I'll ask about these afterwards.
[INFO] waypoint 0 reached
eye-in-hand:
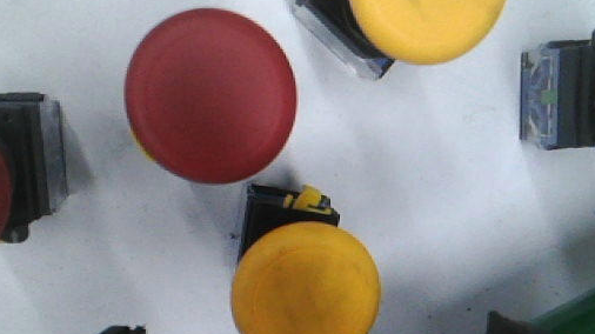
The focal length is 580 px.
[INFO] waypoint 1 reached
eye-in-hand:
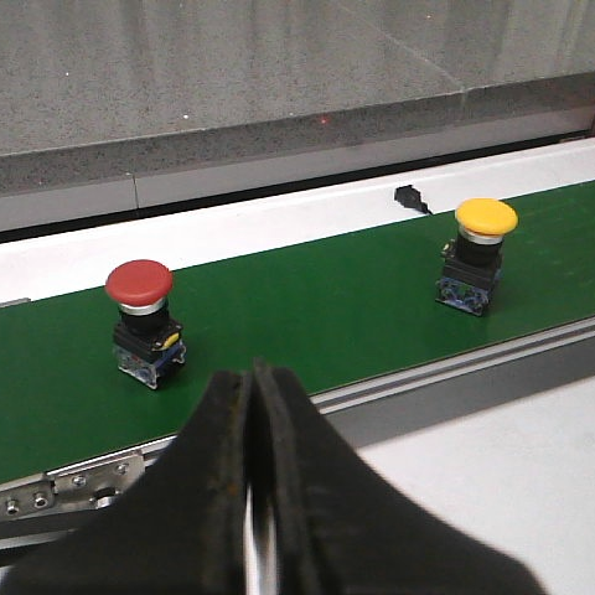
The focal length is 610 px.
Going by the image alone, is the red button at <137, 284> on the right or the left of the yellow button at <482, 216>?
left

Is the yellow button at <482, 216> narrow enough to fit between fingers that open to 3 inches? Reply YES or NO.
YES

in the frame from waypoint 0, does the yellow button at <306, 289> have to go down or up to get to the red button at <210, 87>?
up

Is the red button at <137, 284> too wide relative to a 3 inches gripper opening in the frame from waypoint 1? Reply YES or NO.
NO

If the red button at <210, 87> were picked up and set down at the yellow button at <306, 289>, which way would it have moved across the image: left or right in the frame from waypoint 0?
right

